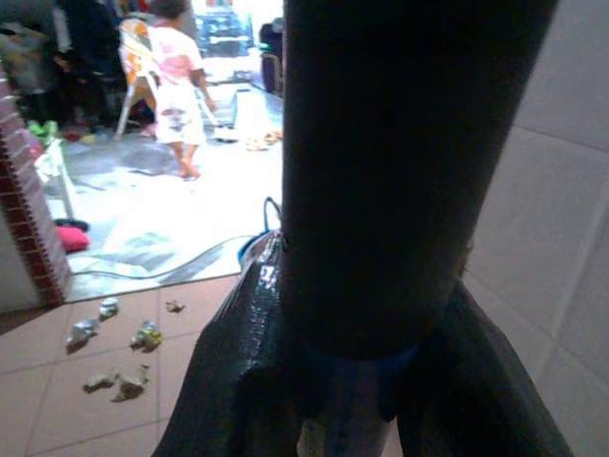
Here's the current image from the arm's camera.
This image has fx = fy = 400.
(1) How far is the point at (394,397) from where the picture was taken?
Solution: 2.7 in.
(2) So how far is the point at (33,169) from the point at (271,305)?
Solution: 56.7 in.
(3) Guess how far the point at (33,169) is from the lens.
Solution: 48.2 in.
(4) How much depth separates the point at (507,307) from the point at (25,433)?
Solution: 14.2 in.
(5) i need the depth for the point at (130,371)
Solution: 42.7 in.
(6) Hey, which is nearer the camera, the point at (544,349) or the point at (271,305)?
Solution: The point at (271,305).
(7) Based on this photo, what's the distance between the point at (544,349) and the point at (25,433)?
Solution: 42.9 in.
